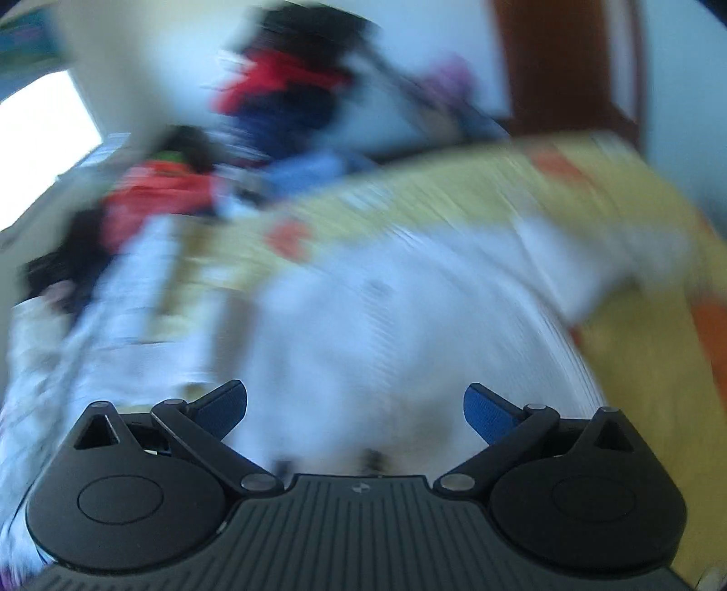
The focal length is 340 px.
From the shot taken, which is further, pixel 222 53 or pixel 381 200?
pixel 222 53

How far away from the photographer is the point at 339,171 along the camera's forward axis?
0.826 m

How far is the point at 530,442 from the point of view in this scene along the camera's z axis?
70 mm

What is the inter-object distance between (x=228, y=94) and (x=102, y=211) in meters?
1.004

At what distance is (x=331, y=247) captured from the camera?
0.598 m

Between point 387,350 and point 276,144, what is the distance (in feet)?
4.544

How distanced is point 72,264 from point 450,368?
3.508 ft

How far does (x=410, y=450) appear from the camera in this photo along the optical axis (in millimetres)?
328

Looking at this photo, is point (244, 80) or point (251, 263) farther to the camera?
point (244, 80)

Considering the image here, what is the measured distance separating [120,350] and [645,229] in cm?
96.1

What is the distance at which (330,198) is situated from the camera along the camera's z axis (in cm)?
72.8

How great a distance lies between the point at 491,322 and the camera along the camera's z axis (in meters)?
0.393

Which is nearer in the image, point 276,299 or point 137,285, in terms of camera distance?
point 276,299

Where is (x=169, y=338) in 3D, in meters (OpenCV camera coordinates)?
(-0.351, 0.061, 0.556)

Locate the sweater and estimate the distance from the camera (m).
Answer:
(409, 346), 0.415 m

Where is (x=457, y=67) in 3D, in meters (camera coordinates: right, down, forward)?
(0.543, -1.317, 1.477)

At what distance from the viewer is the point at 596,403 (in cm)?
27.4

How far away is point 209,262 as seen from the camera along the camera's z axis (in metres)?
0.686
